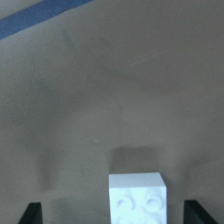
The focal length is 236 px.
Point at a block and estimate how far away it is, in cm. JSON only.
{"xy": [137, 204], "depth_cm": 13.2}
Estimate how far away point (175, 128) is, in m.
0.141
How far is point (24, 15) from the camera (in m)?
0.133
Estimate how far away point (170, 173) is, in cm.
14.7
